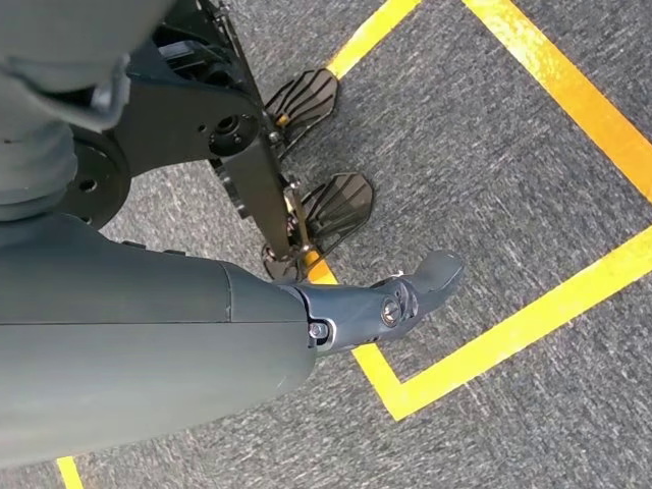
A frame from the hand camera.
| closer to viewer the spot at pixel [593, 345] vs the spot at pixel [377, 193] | the spot at pixel [593, 345] |
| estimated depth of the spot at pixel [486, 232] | 575mm |
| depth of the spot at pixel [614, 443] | 495mm |
